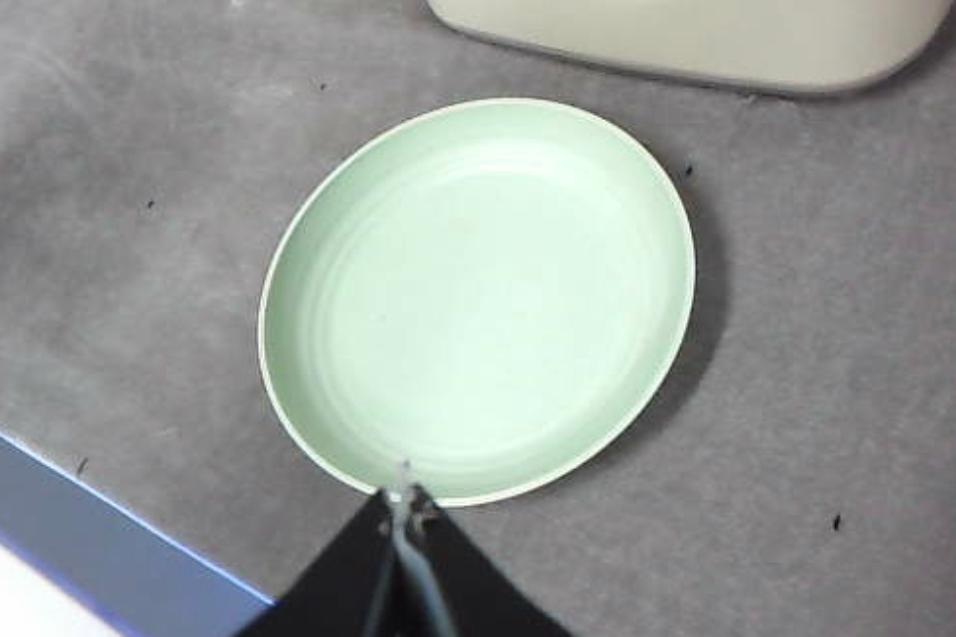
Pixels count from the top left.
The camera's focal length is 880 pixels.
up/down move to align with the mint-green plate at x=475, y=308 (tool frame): 5.9 cm down
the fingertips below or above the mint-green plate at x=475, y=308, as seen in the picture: Below
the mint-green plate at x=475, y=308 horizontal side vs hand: Right
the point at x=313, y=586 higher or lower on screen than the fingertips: Lower
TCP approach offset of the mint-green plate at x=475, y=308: 26.3 cm
